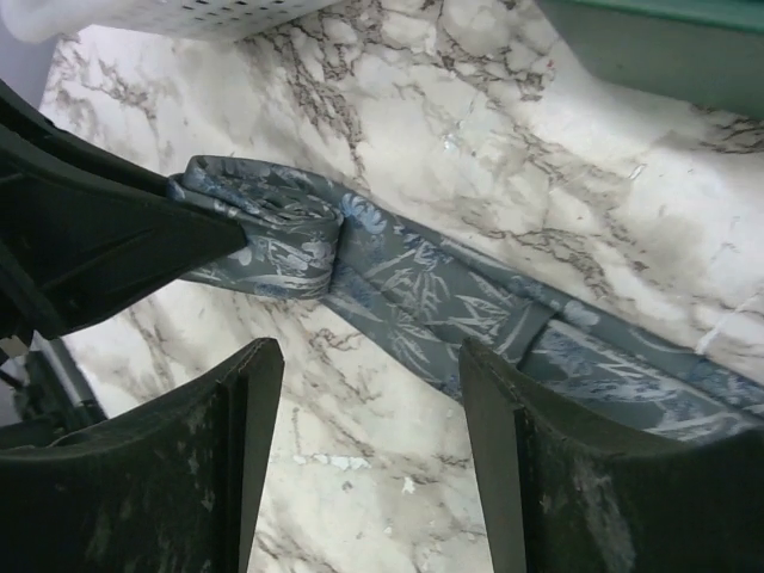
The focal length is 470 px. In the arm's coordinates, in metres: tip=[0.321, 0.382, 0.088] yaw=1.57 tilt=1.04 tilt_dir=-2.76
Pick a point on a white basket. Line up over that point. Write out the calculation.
White basket: at (32, 20)
Spot straight below the gripper: (448, 341)
Error right in the image ≈ -0.129 m
Error up in the image ≈ 0.133 m
Image right, in the arm's axes = (cos(yaw), sin(yaw)) = (cos(1.57), sin(1.57)) = (0.001, 1.000)
Image up, in the arm's axes = (-sin(yaw), cos(yaw)) = (-1.000, 0.001)
Move = error right × image right + error up × image up = -0.129 × (0.001, 1.000) + 0.133 × (-1.000, 0.001) = (-0.133, -0.129) m
New position = tip + move = (0.321, 0.382) + (-0.133, -0.129) = (0.188, 0.253) m
Distance to move = √((-0.133)² + (-0.129)²) = 0.185 m
Lined up to begin with (within 0.02 m)? 0.185 ≥ 0.02, so no
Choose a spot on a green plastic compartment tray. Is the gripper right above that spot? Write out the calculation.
Green plastic compartment tray: at (694, 50)
Spot straight below the gripper: (448, 341)
Error right in the image ≈ 0.091 m
Error up in the image ≈ 0.073 m
Image right, in the arm's axes = (cos(yaw), sin(yaw)) = (cos(1.57), sin(1.57)) = (0.001, 1.000)
Image up, in the arm's axes = (-sin(yaw), cos(yaw)) = (-1.000, 0.001)
Move = error right × image right + error up × image up = 0.091 × (0.001, 1.000) + 0.073 × (-1.000, 0.001) = (-0.073, 0.091) m
New position = tip + move = (0.321, 0.382) + (-0.073, 0.091) = (0.248, 0.473) m
Distance to move = √((-0.073)² + 0.091²) = 0.117 m
Lined up (within 0.02 m)? 0.117 ≥ 0.02, so no
